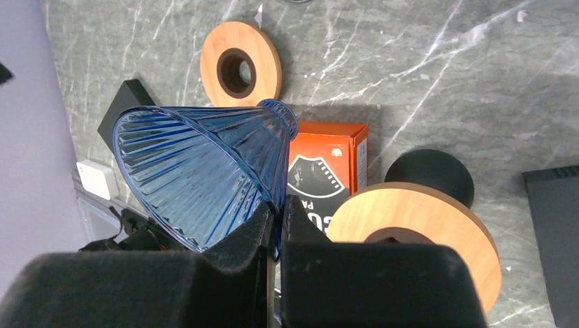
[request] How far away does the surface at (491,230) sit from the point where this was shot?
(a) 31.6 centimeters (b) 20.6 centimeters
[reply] (a)
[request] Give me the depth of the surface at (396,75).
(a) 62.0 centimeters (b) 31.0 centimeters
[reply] (b)
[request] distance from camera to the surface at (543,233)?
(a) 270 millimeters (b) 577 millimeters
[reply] (a)
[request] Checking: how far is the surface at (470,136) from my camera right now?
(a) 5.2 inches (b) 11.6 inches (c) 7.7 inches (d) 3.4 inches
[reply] (b)
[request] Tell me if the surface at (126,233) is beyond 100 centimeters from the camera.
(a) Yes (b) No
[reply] (b)
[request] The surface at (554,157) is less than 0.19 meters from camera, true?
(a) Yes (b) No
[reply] (b)
